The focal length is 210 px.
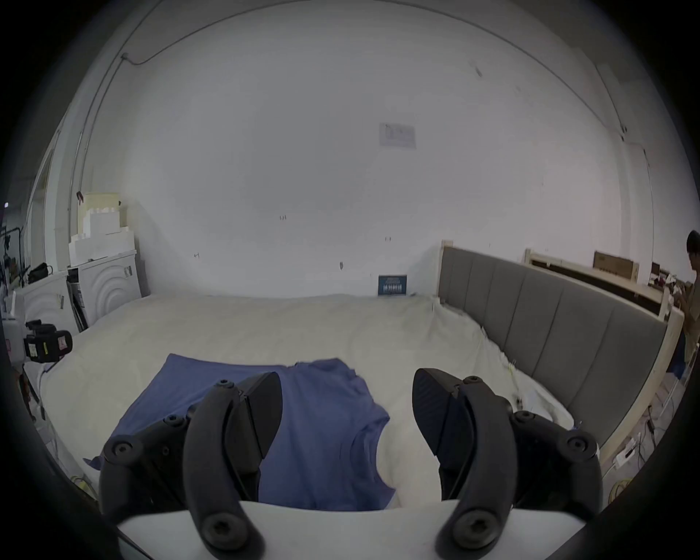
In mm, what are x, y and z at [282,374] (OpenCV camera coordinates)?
(-190, 260, 520)

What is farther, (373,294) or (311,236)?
(373,294)

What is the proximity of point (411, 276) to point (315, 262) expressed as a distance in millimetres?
589

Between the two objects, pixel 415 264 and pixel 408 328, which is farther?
pixel 415 264

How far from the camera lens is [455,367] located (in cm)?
52.5

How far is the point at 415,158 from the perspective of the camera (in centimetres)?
107.1

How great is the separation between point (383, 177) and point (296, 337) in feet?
3.178

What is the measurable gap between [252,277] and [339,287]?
551mm

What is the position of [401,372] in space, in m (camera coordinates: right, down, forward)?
(0.146, 0.260, 0.538)

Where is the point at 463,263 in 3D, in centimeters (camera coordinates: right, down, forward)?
(53.4, -8.2, 88.5)

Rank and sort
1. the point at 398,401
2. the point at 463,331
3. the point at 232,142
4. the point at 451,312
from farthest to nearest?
the point at 232,142 → the point at 451,312 → the point at 463,331 → the point at 398,401

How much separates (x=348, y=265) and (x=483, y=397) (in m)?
1.163

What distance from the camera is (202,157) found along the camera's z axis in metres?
0.985

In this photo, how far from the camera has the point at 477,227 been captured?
119.0 cm

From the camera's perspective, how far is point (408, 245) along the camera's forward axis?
1.204m

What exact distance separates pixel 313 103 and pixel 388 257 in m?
1.082

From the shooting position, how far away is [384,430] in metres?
0.361

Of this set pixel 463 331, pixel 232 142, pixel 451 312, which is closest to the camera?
pixel 463 331

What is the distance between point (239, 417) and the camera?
61mm

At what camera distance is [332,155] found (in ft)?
3.452

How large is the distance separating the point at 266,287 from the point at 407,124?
4.409 feet

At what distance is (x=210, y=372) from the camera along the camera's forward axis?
0.482m

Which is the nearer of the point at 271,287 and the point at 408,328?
the point at 408,328
